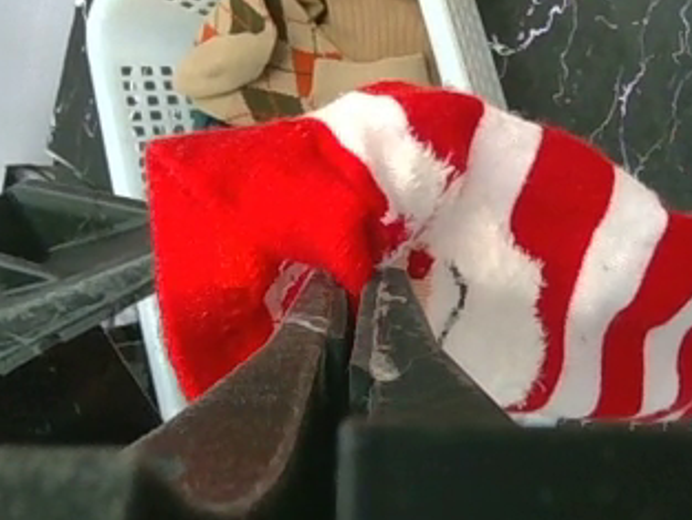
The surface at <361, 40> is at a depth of 564 mm.
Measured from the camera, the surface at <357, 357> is 106 mm away.
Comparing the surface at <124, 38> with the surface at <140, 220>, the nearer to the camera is the surface at <140, 220>.
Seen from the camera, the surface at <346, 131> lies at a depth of 154 mm.
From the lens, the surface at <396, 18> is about 547 mm away.
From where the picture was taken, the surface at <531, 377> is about 179 mm away.
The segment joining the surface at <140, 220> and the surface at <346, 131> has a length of 59 mm.
